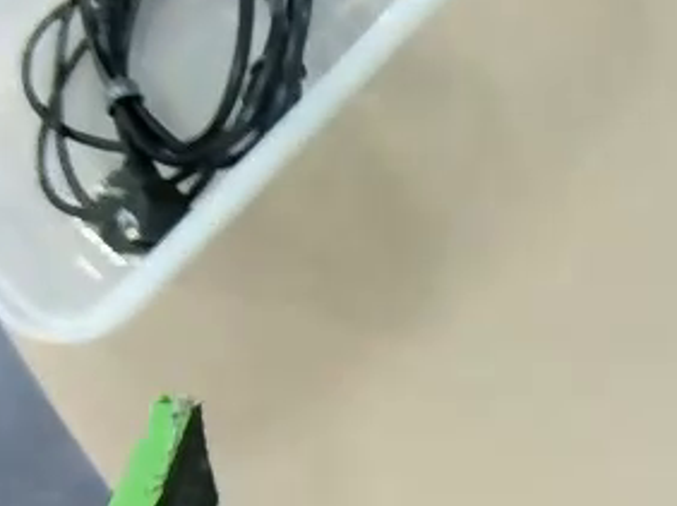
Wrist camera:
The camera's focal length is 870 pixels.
1. how about the spot at column 30, row 51, is it farther than 800 mm from the camera
Nope.
2. I'm trying to figure out if the spot at column 553, row 224 or the spot at column 418, row 1 is closer to the camera. Which?
It's the spot at column 418, row 1.
3. Estimate the distance from the camera to the spot at column 217, row 284.
Close to 462 mm.
4. Determine the distance from the spot at column 594, row 317 to the spot at column 418, row 1.
Roughly 195 mm in a straight line.
5. How far from the camera would you say the spot at column 622, row 500 is?
Maybe 434 mm.
6. What's the range from the camera to the spot at column 594, row 317?
About 432 mm from the camera.
7. Guess how far the spot at column 402, row 339 is from the lens.
Maybe 448 mm.
